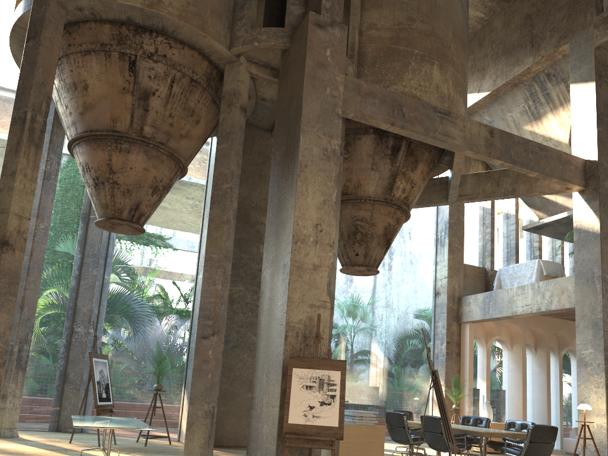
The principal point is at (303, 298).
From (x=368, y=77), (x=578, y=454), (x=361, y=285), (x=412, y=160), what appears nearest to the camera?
(x=368, y=77)

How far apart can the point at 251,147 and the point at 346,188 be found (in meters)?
2.20

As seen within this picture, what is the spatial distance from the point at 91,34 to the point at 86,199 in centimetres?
3191

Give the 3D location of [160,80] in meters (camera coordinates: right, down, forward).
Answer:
(-2.24, -3.40, 8.14)

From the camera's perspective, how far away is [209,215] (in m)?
8.11

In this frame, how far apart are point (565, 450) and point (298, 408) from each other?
11.0 m

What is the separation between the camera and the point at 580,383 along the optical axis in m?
10.4

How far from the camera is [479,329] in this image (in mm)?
14824

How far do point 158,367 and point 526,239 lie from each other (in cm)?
5100

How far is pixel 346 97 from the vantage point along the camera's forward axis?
8.59m

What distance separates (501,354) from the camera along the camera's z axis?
56.9 metres

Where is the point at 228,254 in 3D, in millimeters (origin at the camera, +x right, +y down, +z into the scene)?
(-1170, -682, 8067)

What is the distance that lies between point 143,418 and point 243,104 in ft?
109

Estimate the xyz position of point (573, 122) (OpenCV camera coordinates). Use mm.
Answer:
(5879, -3833, 11367)

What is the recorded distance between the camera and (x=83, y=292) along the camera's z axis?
1092 cm

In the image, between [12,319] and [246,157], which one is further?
[246,157]

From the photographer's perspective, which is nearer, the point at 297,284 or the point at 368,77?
the point at 297,284

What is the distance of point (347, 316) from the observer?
52257 millimetres

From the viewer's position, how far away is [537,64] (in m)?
12.7

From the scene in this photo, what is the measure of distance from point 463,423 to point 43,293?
34.8m

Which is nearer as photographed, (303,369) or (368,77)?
(303,369)

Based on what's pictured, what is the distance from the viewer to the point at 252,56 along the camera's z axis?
8503 millimetres

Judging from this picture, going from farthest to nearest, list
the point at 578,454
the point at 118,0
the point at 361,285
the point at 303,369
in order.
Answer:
the point at 361,285
the point at 578,454
the point at 118,0
the point at 303,369
